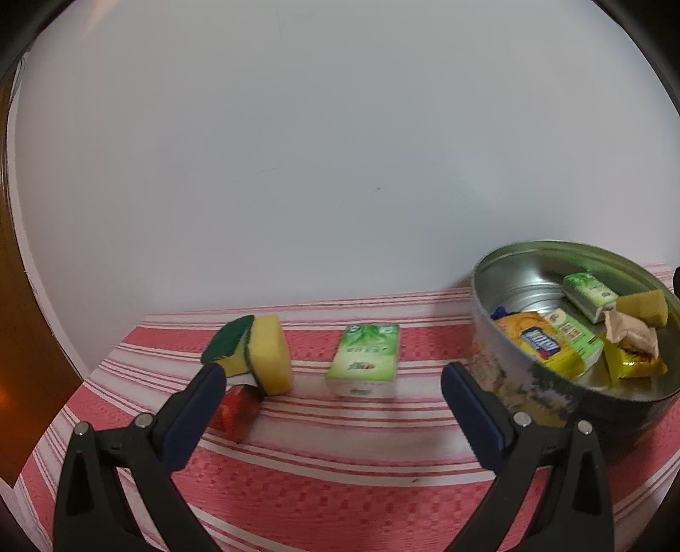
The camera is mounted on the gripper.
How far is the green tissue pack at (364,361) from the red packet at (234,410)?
4.3 inches
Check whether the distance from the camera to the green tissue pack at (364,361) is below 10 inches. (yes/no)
yes
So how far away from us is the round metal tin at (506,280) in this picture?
10.0 inches
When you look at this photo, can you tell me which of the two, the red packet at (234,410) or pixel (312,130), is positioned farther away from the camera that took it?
pixel (312,130)
